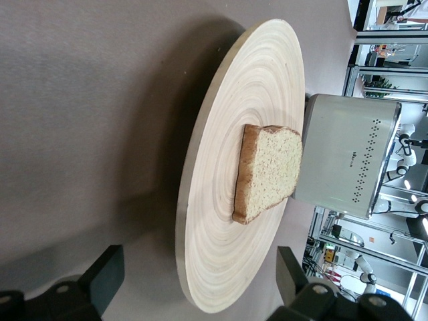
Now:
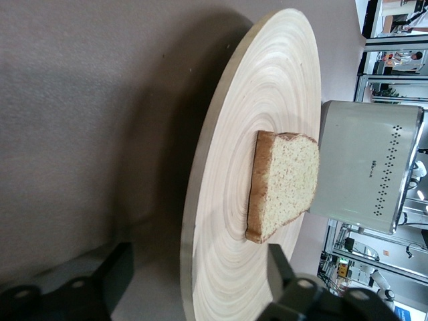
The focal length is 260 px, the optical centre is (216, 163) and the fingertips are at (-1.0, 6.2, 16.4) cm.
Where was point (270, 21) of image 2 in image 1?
[256, 31]
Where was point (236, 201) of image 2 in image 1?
[224, 187]
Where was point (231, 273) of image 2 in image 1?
[218, 249]
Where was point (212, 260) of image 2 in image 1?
[201, 236]
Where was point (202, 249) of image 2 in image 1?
[193, 225]
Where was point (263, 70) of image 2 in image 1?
[249, 71]
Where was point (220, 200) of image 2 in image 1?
[209, 185]
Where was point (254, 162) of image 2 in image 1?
[241, 152]
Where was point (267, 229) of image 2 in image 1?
[252, 212]
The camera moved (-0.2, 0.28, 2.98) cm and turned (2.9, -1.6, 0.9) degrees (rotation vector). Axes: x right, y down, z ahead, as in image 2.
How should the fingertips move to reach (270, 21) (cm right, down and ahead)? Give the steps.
Match in image 1: (256, 31)
Lens distortion: small
With the camera's turn undone = (256, 31) rotated by (-2.9, 1.6, -0.9) degrees = (260, 46)
Disparity in y = 46 - 21 = 25 px
Pixels from centre = 46 - 163 = -117 px
Depth = (focal length * move down - pixels from centre * move ahead) / disparity = (260 * 0.28 - (-117) * 2.98) / 25 = (72.8 - (-348.66)) / 25 = 421.46 / 25 = 16.9 cm
Right of the camera = (x - centre x) * depth / focal length = (270 - 216) * 16.9 / 260 = 3.5 cm
Down from the camera = (y - centre y) * depth / focal length = (21 - 163) * 16.9 / 260 = -9.2 cm
From the fingertips = (right, down, depth) - fingertips = (3.5, -9.2, 16.9) - (-1.0, 6.2, 16.4) = (4.5, -15.4, 0.5) cm
Would the fingertips close on that exact spot? no
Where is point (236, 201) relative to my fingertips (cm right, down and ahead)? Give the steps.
Match in image 1: (224, 187)
Lens distortion: small
With the camera's turn undone = (224, 187) rotated by (-2.9, 1.6, -0.9) degrees = (232, 200)
Disparity in x = 232 - 236 = -4 px, too small to triangulate
Depth by eye ≈ 23.7 cm
Right of the camera = (x - centre x) * depth / focal length = (236 - 216) * 23.7 / 260 = 1.8 cm
Down from the camera = (y - centre y) * depth / focal length = (201 - 163) * 23.7 / 260 = 3.5 cm
From the fingertips = (right, down, depth) - fingertips = (1.8, 3.5, 23.7) - (-1.0, 6.2, 16.4) = (2.8, -2.7, 7.3) cm
Would the fingertips close on that exact spot? no
